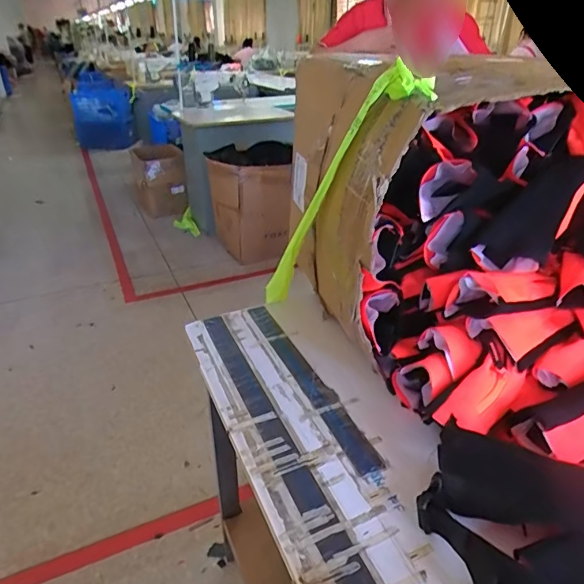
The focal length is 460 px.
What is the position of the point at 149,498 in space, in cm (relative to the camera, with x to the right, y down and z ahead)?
(-43.5, 63.2, 140.0)

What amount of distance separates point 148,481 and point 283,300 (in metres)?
0.87

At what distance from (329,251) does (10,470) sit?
1282 millimetres

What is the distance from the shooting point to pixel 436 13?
1397mm

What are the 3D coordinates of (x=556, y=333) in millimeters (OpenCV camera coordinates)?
(375, 59, 651)

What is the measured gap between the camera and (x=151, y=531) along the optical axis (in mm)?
1294

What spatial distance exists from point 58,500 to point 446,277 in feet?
4.42

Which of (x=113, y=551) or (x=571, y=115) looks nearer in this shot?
(x=571, y=115)

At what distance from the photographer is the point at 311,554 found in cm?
50.5

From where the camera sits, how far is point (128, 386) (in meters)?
1.83

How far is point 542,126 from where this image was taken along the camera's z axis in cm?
77.8

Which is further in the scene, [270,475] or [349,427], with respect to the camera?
[349,427]

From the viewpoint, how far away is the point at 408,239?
74.8cm

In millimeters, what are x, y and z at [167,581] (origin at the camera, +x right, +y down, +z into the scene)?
(-322, 750, 1185)

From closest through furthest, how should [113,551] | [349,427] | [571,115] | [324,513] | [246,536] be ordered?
[324,513]
[349,427]
[571,115]
[246,536]
[113,551]

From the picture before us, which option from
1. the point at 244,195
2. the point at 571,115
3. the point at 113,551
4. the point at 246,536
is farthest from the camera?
the point at 244,195

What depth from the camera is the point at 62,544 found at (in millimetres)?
1301

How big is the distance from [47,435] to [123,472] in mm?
336

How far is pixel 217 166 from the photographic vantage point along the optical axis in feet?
8.14

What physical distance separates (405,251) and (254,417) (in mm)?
356

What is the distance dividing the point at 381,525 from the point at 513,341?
28.4 cm

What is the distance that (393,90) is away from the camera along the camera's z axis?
589mm

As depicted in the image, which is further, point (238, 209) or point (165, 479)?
point (238, 209)
